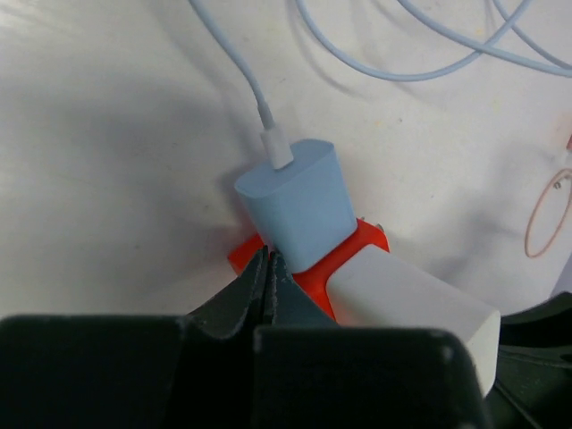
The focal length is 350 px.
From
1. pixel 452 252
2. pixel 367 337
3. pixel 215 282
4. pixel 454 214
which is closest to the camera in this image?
pixel 367 337

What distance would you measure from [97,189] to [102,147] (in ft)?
0.06

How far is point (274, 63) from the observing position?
16.4 centimetres

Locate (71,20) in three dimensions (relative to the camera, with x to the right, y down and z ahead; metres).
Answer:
(-0.072, -0.067, 0.117)

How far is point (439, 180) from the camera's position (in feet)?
0.91

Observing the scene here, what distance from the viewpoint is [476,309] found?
128 millimetres

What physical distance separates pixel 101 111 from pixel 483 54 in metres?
0.26

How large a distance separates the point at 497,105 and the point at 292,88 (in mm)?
210

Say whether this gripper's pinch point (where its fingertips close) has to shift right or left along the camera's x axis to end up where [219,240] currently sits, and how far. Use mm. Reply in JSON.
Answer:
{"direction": "left", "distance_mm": 28}

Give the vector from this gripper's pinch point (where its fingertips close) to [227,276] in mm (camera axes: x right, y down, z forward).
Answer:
(-25, 15, 41)

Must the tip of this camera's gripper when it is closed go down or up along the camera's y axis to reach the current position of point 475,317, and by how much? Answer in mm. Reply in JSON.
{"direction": "down", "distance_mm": 19}

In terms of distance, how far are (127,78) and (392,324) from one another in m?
0.14

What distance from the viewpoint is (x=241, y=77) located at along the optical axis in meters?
0.16

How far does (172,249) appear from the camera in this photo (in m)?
0.17

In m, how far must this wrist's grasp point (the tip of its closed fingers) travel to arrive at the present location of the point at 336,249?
0.03

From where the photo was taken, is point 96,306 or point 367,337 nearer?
point 367,337

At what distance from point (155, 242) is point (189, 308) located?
0.04 m

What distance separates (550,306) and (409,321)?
166mm

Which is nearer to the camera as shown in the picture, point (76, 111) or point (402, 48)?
point (76, 111)

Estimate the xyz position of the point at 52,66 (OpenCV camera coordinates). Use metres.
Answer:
(-0.080, -0.051, 0.118)

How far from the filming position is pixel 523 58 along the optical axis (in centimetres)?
28.0

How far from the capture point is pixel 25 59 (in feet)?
0.37

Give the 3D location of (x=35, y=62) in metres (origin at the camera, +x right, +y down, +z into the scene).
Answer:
(-0.083, -0.052, 0.115)

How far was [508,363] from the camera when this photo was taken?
7.98 inches

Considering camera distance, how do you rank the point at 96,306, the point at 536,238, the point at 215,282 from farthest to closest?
the point at 536,238
the point at 215,282
the point at 96,306

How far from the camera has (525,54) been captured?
0.29 metres

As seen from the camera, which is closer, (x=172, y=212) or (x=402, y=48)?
(x=172, y=212)
